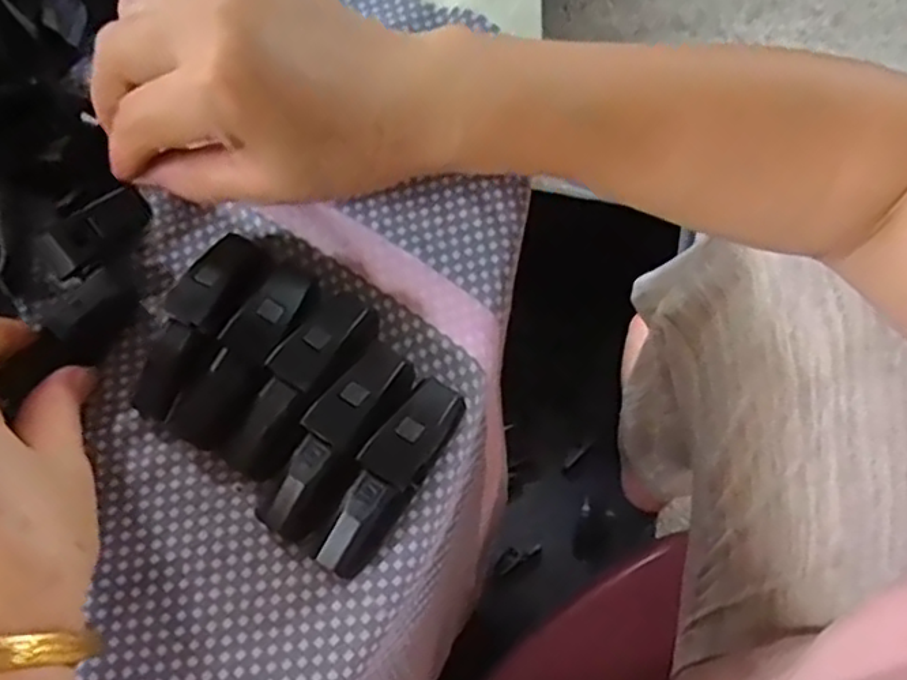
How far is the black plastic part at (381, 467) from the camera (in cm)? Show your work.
Endpoints: (444, 384), (323, 567)
True size ≈ 7.4 cm
Apparent size = √((444 − 323)² + (567 − 384)²) = 219 px
Focal length ≈ 770 px
Depth = focal length × true size ÷ apparent size = 770 × 7.4 ÷ 219 = 26.0 cm
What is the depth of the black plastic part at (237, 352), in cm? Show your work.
Endpoints: (299, 272), (186, 442)
True size ≈ 7.1 cm
Apparent size = √((299 − 186)² + (442 − 272)²) = 204 px
Depth = focal length × true size ÷ apparent size = 770 × 7.1 ÷ 204 = 26.8 cm
